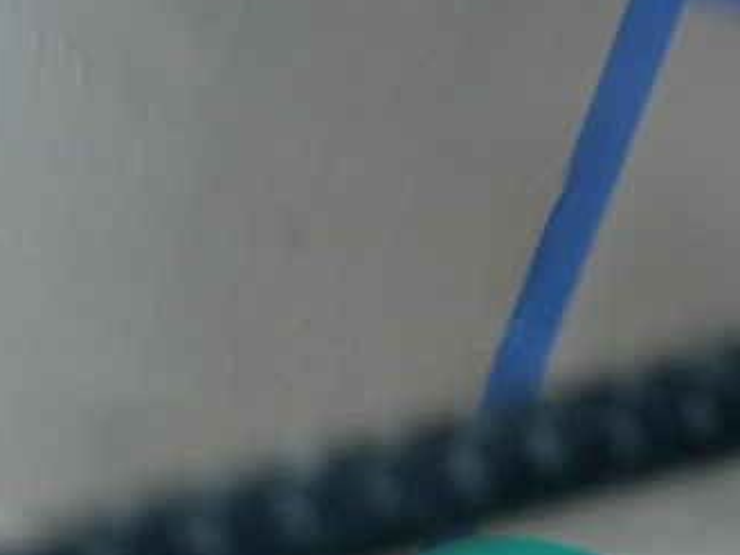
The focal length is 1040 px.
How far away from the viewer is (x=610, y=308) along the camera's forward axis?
0.703ft

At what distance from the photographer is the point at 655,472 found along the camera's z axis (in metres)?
0.216

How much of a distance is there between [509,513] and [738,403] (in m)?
0.054

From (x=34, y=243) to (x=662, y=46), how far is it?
133mm

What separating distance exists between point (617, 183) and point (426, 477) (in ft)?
0.239

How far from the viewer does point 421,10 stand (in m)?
0.211

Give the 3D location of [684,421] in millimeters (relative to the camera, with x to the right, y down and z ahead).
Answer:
(66, 30, 215)

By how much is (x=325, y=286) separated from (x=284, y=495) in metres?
0.046

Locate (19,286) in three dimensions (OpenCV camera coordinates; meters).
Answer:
(-0.073, 0.002, 0.221)

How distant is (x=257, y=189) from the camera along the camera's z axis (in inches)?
8.53

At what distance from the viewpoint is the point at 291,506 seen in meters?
0.222

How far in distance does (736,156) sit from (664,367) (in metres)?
0.045

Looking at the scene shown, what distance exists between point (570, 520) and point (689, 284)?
0.184 ft

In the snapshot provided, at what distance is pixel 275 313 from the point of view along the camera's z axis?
0.219 m

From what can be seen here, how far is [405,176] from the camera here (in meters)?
0.215

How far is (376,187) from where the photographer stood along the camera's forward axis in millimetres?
215

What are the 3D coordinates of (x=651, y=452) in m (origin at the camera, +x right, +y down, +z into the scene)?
(0.059, 0.037, 0.216)

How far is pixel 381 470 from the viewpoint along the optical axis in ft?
0.722
